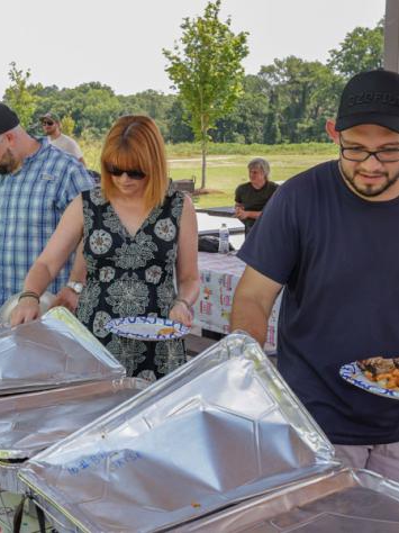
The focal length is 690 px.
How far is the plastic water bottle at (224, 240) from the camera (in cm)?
442.6
